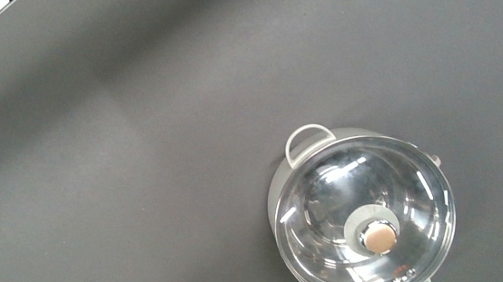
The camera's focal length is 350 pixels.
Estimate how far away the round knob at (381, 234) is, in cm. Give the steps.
Physical span ≈ 4.0 cm
Edge pixels: (367, 249), (391, 225)
Span in pixels = √((391 - 367)² + (249 - 225)²) = 34 px
Distance from the camera = focal length · physical span / span in pixels = 350 · 4.0 / 34 = 41.2 cm
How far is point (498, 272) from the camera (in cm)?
60.9
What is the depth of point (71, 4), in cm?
57.4
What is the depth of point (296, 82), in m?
0.57
